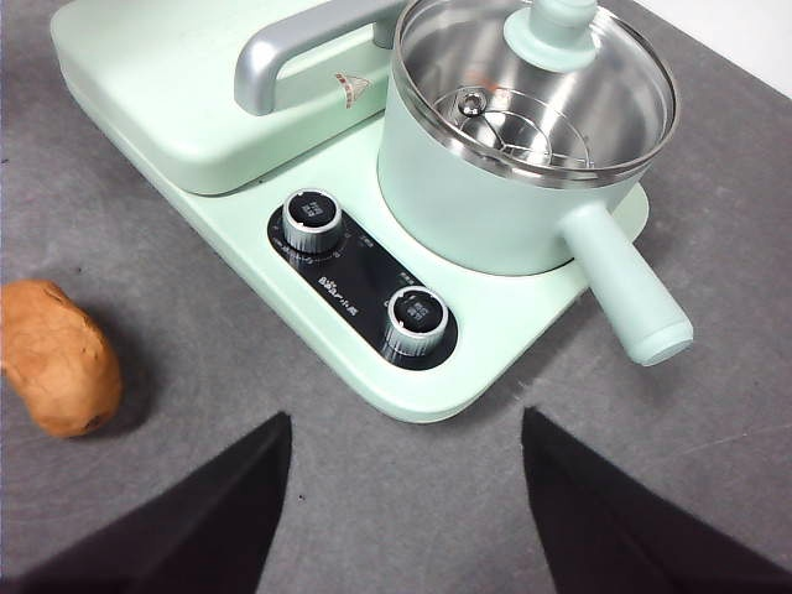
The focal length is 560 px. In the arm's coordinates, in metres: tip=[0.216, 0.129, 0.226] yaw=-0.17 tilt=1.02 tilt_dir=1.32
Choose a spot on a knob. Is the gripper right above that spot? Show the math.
Knob: at (312, 210)
Spot straight below the gripper: (350, 591)
Gap right in the picture ≈ -0.039 m
Gap up in the picture ≈ 0.177 m
Picture right, in the arm's axes = (cos(yaw), sin(yaw)) = (cos(-0.17), sin(-0.17)) = (0.986, -0.169)
Picture up, in the arm's axes = (-sin(yaw), cos(yaw)) = (0.169, 0.986)
Move = gap right × picture right + gap up × picture up = -0.039 × (0.986, -0.169) + 0.177 × (0.169, 0.986) = (-0.009, 0.181) m
New position = tip + move = (0.216, 0.129) + (-0.009, 0.181) = (0.207, 0.310) m
Length of the move = √((-0.009)² + 0.181²) = 0.181 m
Lined up (within 0.02 m)? 0.181 ≥ 0.02, so no
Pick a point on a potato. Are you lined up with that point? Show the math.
Potato: at (58, 358)
Spot straight below the gripper: (350, 591)
Gap right in the picture ≈ -0.154 m
Gap up in the picture ≈ 0.090 m
Picture right, in the arm's axes = (cos(yaw), sin(yaw)) = (cos(-0.17), sin(-0.17)) = (0.986, -0.169)
Picture up, in the arm's axes = (-sin(yaw), cos(yaw)) = (0.169, 0.986)
Move = gap right × picture right + gap up × picture up = -0.154 × (0.986, -0.169) + 0.090 × (0.169, 0.986) = (-0.137, 0.115) m
New position = tip + move = (0.216, 0.129) + (-0.137, 0.115) = (0.079, 0.244) m
Length of the move = √((-0.137)² + 0.115²) = 0.179 m
Lined up (within 0.02 m)? 0.179 ≥ 0.02, so no
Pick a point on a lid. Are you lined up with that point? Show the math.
Lid: at (587, 124)
Spot straight below the gripper: (350, 591)
Gap right in the picture ≈ 0.127 m
Gap up in the picture ≈ 0.254 m
Picture right, in the arm's axes = (cos(yaw), sin(yaw)) = (cos(-0.17), sin(-0.17)) = (0.986, -0.169)
Picture up, in the arm's axes = (-sin(yaw), cos(yaw)) = (0.169, 0.986)
Move = gap right × picture right + gap up × picture up = 0.127 × (0.986, -0.169) + 0.254 × (0.169, 0.986) = (0.168, 0.229) m
New position = tip + move = (0.216, 0.129) + (0.168, 0.229) = (0.384, 0.358) m
Length of the move = √(0.168² + 0.229²) = 0.284 m
Lined up (within 0.02 m)? 0.284 ≥ 0.02, so no
